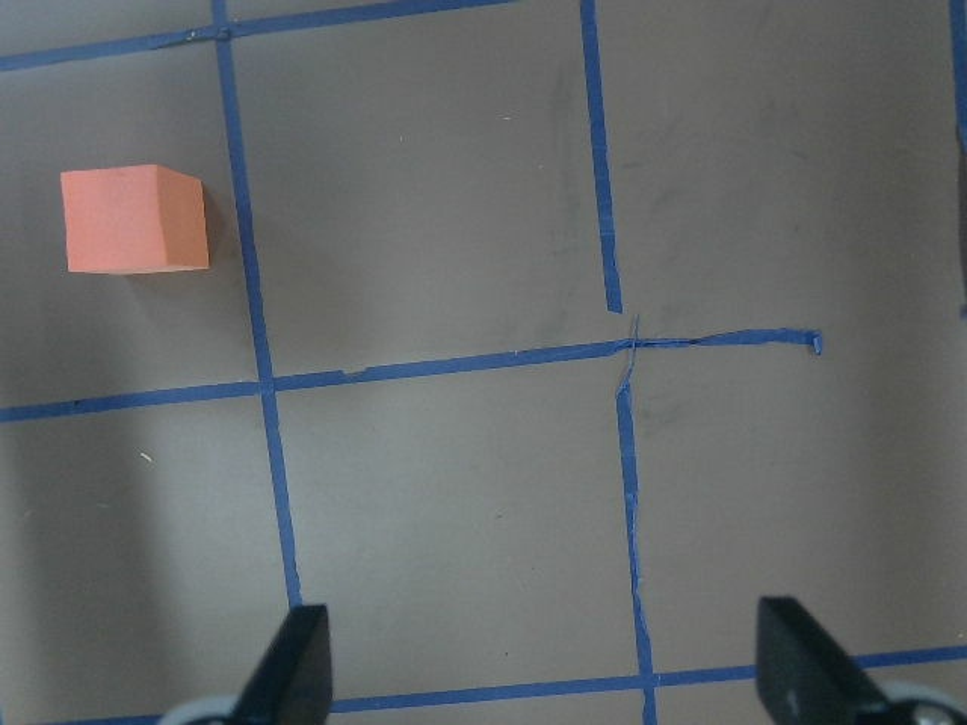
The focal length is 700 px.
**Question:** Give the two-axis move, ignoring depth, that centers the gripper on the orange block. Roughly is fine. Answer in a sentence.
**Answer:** To line the gripper up with the orange block, it should move 224 millimeters to the left and 118 millimeters up.

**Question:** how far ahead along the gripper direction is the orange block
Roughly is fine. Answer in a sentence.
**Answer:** To be level with the orange block, the gripper must still advance 271 millimeters.

